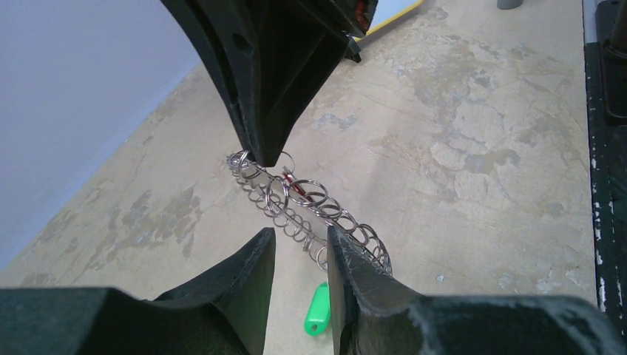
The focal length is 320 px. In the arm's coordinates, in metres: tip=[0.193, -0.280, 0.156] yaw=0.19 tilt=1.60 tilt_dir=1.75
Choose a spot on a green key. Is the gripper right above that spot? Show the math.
Green key: at (319, 314)
Going straight down, the gripper lands at: (373, 332)
Gap right in the picture: about -0.040 m
Gap up in the picture: about 0.014 m
Picture right, in the arm's axes = (cos(yaw), sin(yaw)) = (cos(0.19), sin(0.19)) = (0.982, 0.189)
Picture up, in the arm's axes = (-sin(yaw), cos(yaw)) = (-0.189, 0.982)
Move = gap right * picture right + gap up * picture up = -0.040 * (0.982, 0.189) + 0.014 * (-0.189, 0.982) = (-0.042, 0.006) m
Goal = tip + move = (0.193, -0.280) + (-0.042, 0.006) = (0.151, -0.274) m
Distance to move = sqrt((-0.042)^2 + 0.006^2) = 0.042 m
Lined up (within 0.02 m)? 0.042 >= 0.02, so no
